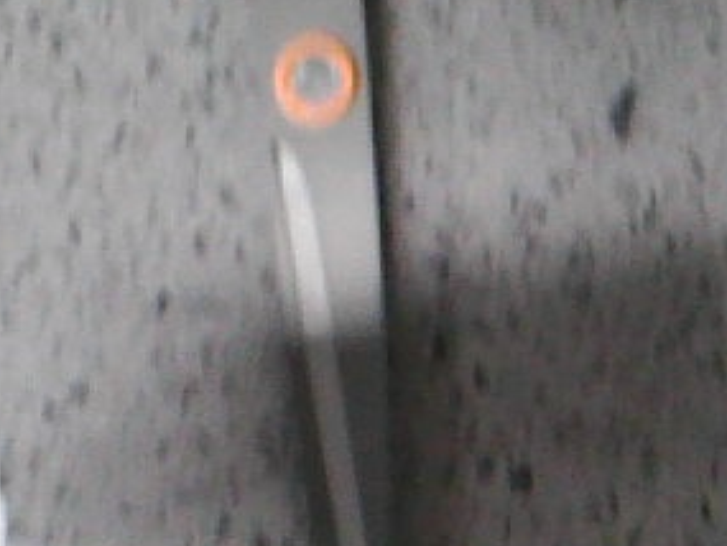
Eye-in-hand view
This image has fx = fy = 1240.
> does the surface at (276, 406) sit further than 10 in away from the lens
no
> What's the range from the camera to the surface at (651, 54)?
about 17 cm
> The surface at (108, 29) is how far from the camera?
about 17 cm
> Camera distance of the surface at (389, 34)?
about 17 cm
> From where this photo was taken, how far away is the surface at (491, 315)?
about 17 cm
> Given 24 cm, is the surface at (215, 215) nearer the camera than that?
yes
